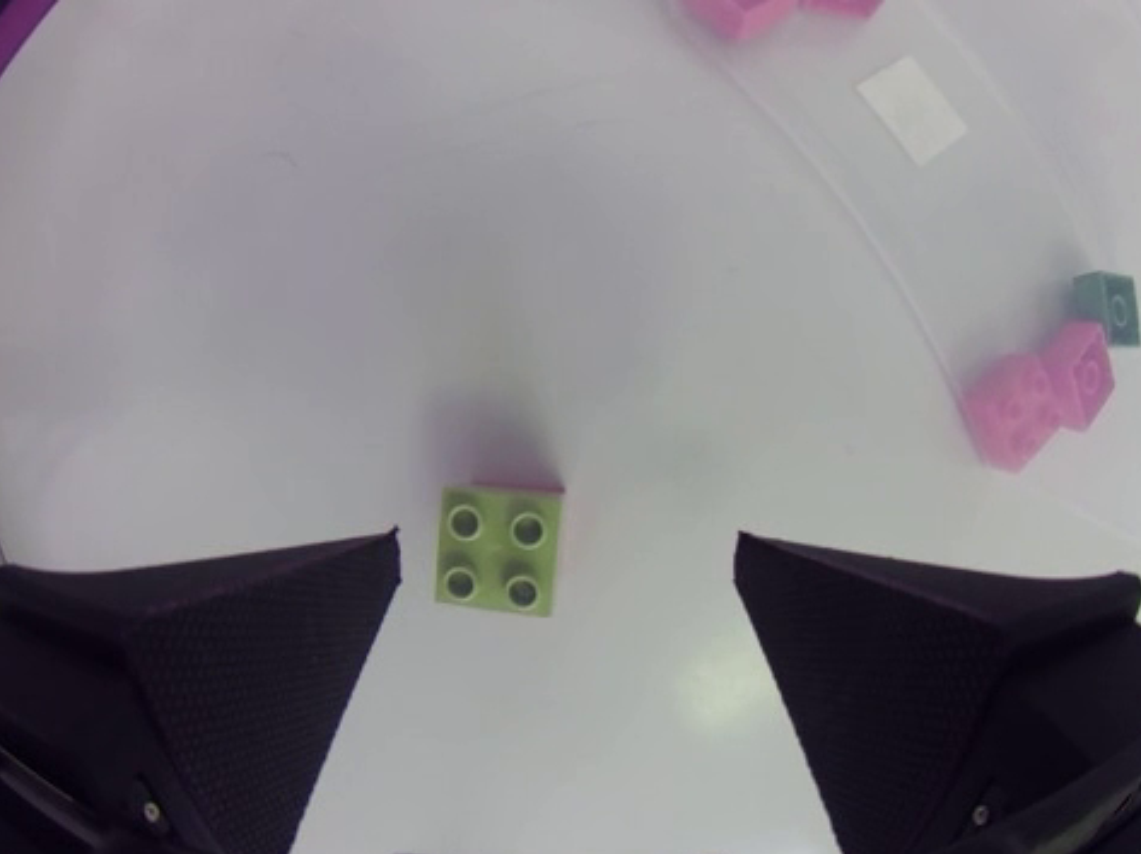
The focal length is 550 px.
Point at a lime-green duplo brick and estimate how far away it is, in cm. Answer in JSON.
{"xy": [495, 565], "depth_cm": 13.8}
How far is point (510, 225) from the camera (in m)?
0.174
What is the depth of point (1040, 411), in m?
0.144
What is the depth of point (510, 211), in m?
0.173
